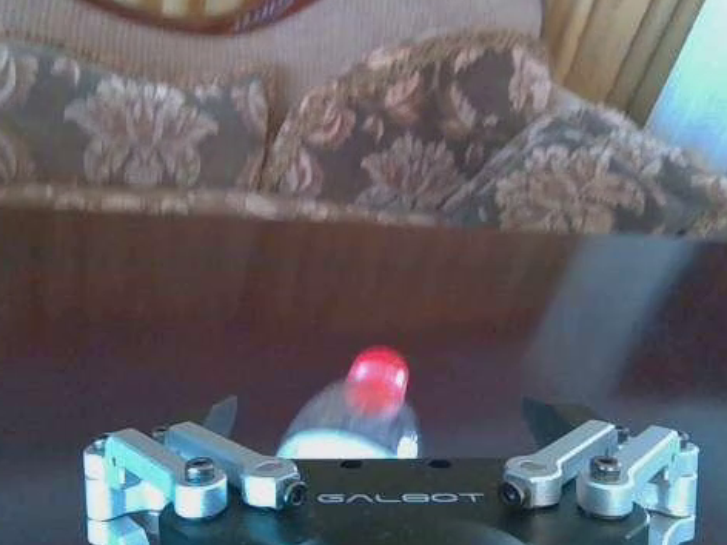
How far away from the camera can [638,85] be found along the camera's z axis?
2.83m

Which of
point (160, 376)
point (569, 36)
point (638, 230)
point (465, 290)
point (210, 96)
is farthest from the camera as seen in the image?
point (569, 36)

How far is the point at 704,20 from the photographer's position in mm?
2163

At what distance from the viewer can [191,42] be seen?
1477mm

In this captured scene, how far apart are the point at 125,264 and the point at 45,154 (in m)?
0.97

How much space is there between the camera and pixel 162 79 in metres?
1.38

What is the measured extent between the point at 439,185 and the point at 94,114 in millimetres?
835

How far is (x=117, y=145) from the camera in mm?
1289

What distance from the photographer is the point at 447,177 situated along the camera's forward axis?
62.31 inches

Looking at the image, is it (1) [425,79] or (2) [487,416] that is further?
(1) [425,79]

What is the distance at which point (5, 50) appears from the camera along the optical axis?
116.9cm

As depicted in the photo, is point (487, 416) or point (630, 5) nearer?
point (487, 416)

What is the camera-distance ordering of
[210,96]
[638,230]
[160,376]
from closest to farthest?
[160,376], [638,230], [210,96]

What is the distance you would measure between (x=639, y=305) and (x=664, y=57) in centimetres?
270.4

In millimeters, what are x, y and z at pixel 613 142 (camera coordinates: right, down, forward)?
(613, -319, 1491)

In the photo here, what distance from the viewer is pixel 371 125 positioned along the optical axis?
1478 mm

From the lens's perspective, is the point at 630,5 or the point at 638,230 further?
the point at 630,5

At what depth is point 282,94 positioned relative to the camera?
4.984 ft

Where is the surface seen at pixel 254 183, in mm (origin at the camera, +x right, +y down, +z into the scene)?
(-266, -218, 1483)

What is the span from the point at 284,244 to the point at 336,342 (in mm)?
118

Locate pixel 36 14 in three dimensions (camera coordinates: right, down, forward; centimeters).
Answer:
(-72.3, -57.0, 130.8)

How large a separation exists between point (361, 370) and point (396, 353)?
8.4 centimetres

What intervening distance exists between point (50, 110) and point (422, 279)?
1046mm
